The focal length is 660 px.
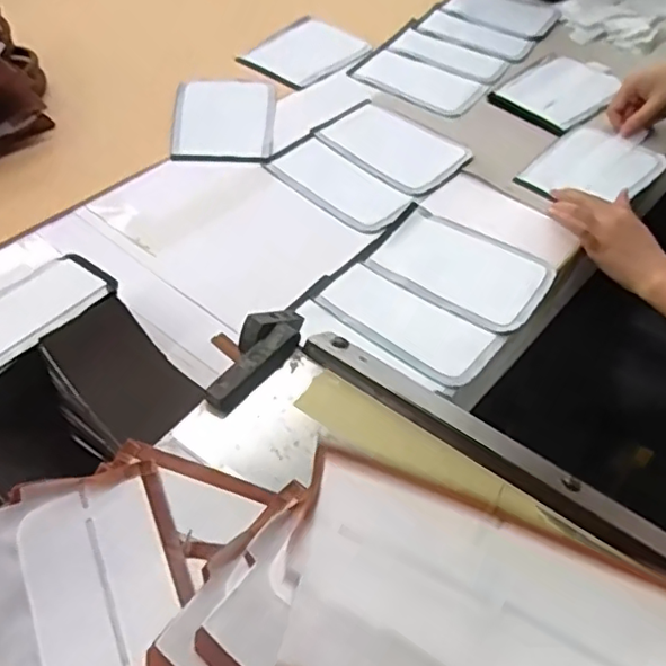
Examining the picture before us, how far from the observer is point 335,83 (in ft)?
3.088

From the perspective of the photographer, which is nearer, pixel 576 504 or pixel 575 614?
pixel 575 614

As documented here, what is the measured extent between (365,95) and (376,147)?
128 millimetres

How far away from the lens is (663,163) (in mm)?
848

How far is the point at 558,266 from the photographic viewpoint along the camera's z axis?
0.728 m

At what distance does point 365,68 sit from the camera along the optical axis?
3.170 feet

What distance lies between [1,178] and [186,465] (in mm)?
584

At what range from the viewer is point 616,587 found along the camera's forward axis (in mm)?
214

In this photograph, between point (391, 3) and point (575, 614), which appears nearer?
point (575, 614)

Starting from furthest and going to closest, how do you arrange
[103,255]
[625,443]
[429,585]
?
1. [625,443]
2. [103,255]
3. [429,585]

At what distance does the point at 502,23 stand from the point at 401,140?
0.403 m

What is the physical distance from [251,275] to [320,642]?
44.9 centimetres

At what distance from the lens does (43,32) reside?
952 millimetres

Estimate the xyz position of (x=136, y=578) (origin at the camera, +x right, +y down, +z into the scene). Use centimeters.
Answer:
(-10.5, 13.2, 35.3)

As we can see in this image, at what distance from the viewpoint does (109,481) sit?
38.5 centimetres

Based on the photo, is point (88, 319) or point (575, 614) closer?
point (575, 614)

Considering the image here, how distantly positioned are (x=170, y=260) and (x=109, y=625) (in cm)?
45.1

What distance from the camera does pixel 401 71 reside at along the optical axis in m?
0.969

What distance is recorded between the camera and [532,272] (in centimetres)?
71.1

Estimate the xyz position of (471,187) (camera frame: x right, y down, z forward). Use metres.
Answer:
(0.172, -0.180, 0.813)

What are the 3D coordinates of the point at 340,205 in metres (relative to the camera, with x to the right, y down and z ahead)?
(0.009, -0.150, 0.772)

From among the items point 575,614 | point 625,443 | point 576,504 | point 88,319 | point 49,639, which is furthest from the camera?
point 625,443

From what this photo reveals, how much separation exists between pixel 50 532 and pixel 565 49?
1.046 metres
